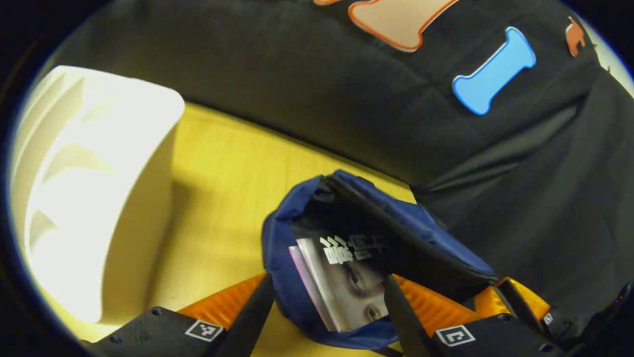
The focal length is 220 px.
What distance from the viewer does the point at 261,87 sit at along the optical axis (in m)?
0.40

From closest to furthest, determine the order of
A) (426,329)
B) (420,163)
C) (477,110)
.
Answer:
(426,329) → (477,110) → (420,163)

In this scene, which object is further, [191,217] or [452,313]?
[191,217]

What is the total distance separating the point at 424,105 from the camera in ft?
1.37

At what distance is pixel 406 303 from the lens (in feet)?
0.32

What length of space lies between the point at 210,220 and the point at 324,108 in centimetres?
33.3

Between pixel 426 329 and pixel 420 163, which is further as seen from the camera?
pixel 420 163

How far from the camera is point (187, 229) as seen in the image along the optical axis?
0.30 m

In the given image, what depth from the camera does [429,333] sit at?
2.61 inches

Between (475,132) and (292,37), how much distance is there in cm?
51.3

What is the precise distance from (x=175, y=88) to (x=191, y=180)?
0.26 meters

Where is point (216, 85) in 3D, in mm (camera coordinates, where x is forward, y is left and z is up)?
(388, 213, 222)

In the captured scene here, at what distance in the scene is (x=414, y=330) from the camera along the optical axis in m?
0.07

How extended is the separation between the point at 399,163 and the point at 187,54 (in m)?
0.62

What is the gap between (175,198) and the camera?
325 mm

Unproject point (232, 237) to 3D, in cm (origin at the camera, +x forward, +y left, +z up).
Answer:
(34.2, 14.5, -11.2)

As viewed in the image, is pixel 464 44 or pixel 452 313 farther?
pixel 464 44

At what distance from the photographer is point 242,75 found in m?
0.37

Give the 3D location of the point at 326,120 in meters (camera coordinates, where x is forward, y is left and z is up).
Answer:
(0.475, -0.021, 0.147)

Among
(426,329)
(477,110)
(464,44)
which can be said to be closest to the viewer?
(426,329)

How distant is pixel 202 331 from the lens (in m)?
0.06

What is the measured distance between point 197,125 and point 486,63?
26.04 inches

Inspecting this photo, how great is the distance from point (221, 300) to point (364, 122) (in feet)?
1.52
